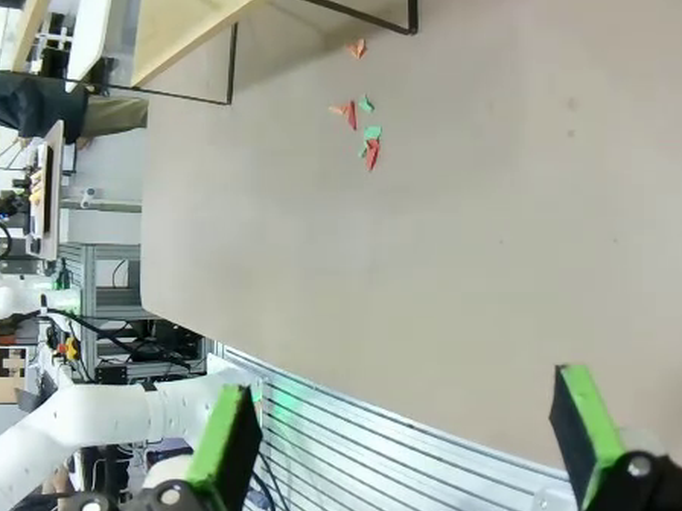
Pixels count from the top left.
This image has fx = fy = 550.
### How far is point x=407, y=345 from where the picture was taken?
From the viewpoint of this photo, point x=407, y=345 is 20.3 in away.

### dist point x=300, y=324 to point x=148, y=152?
The direct distance between point x=300, y=324 and point x=148, y=152 works out to 26.9 in.

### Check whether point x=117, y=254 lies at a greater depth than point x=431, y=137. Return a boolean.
true

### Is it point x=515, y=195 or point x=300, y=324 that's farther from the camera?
Of point x=515, y=195 and point x=300, y=324, the one farther from the camera is point x=300, y=324.

